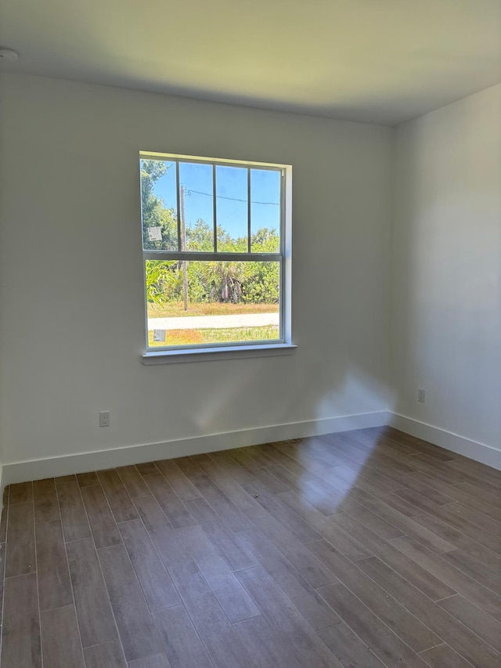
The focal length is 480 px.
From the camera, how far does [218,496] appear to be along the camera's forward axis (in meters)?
3.01

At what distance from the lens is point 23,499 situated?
295cm

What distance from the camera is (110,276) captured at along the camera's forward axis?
3.37 m

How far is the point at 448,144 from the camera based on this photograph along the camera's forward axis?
12.2 ft

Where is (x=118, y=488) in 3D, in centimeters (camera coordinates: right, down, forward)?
(-86, 101, 312)

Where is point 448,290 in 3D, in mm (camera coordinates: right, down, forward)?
(1571, -342, 3793)

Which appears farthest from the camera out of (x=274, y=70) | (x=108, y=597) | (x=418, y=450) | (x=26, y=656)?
(x=418, y=450)

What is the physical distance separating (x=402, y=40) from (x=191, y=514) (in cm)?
291

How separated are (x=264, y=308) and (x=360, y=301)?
91 cm

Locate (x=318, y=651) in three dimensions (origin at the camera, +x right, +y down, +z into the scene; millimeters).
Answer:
(247, 1155, 1739)

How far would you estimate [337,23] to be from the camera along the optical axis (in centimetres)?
241

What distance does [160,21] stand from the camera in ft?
7.88

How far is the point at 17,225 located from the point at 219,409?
76.3 inches

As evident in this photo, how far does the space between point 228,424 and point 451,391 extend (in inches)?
70.8

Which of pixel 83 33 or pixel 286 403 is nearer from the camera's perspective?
pixel 83 33

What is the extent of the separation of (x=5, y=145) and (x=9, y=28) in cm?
76

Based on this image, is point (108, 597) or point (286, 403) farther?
point (286, 403)

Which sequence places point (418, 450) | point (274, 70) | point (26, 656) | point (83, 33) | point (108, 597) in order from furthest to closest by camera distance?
1. point (418, 450)
2. point (274, 70)
3. point (83, 33)
4. point (108, 597)
5. point (26, 656)

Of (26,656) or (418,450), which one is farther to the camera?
(418,450)

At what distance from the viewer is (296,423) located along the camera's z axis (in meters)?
4.07

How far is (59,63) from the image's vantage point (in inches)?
113

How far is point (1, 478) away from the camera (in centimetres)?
300

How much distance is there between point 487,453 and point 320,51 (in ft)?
9.61
